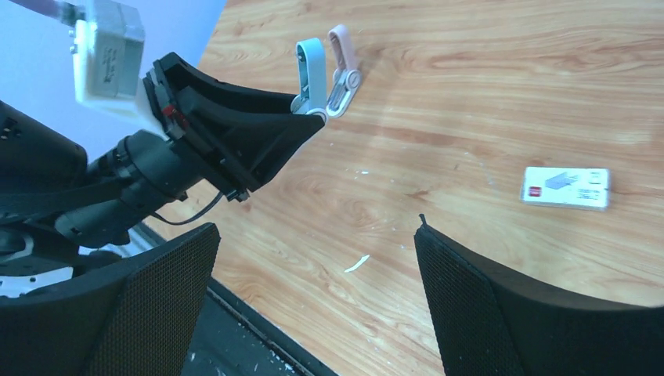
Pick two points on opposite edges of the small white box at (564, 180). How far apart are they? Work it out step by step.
True size ≈ 3.1 cm
Edge pixels: (564, 206), (565, 167)
Size in the image = √((565 − 564)² + (206 − 167)²) = 39 px
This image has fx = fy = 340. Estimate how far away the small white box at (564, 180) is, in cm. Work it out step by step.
Depth = focal length × true size / size in the image = 340 × 3.1 / 39 = 27.0 cm
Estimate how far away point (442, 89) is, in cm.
37.4
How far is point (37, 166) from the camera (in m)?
0.196
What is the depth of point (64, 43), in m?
0.613
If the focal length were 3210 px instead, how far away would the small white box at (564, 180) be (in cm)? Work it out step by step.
Depth = focal length × true size / size in the image = 3210 × 3.1 / 39 = 255.2 cm
